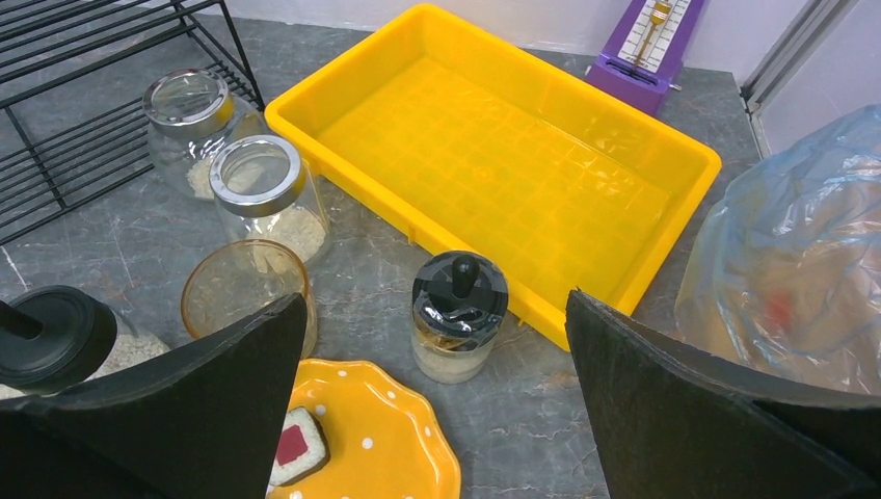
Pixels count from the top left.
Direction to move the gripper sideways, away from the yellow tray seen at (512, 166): left.
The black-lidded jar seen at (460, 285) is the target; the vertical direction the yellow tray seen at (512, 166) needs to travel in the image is down.
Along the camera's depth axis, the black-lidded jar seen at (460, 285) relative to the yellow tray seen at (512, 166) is closer.
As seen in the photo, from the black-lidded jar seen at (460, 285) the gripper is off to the left.
